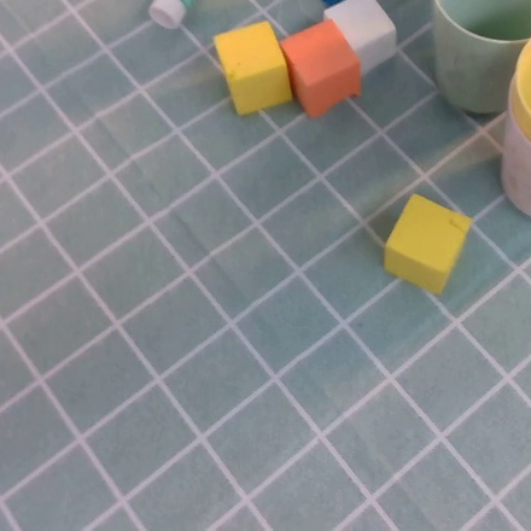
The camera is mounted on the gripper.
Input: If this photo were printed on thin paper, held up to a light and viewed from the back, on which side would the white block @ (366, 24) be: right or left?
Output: Left
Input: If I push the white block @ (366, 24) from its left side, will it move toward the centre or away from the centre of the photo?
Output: Away from the centre
